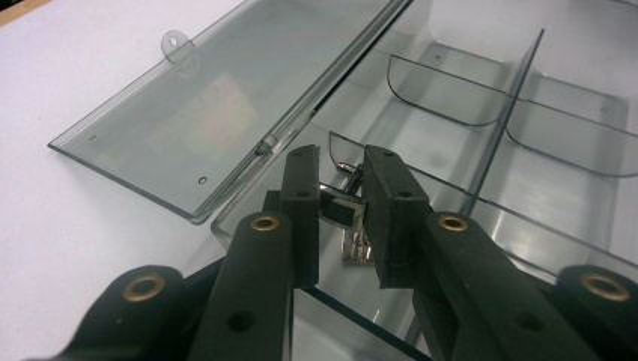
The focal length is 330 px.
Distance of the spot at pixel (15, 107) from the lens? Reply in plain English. Its depth is about 18.3 cm.
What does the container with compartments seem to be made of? Clear plastic
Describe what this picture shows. A dark robot gripper holds a small shiny metal object over an open, clear container with dividers, which rests on a white surface.
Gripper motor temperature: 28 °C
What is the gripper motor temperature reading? 28 °C
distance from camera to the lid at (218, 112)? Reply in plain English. The lid at (218, 112) sits about 17.8 cm away.
